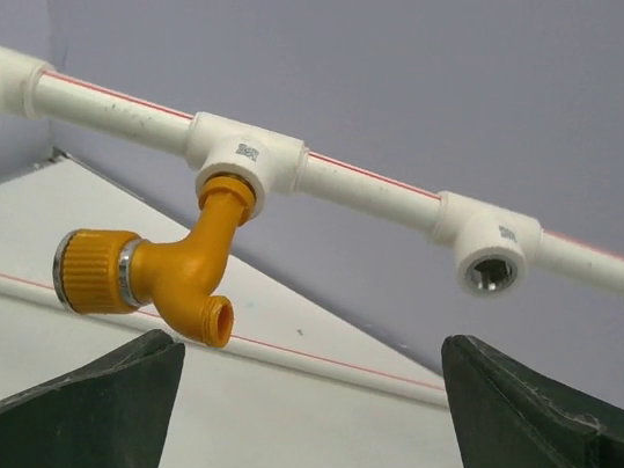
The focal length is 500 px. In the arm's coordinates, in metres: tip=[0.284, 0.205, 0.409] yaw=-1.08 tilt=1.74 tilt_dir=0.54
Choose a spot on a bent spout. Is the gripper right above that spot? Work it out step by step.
Bent spout: at (119, 272)
Spot straight below the gripper: below the image
Error right in the image: about -0.069 m
Error up in the image: about 0.054 m
Image right, in the arm's axes = (cos(yaw), sin(yaw)) = (cos(-1.08), sin(-1.08)) = (0.471, -0.882)
Image up, in the arm's axes = (-sin(yaw), cos(yaw)) = (0.882, 0.471)
Move = error right * image right + error up * image up = -0.069 * (0.471, -0.882) + 0.054 * (0.882, 0.471) = (0.015, 0.086) m
New position = tip + move = (0.284, 0.205) + (0.015, 0.086) = (0.299, 0.291) m
Distance to move = sqrt(0.015^2 + 0.086^2) = 0.087 m
Lined up (within 0.02 m)? 0.087 >= 0.02, so no
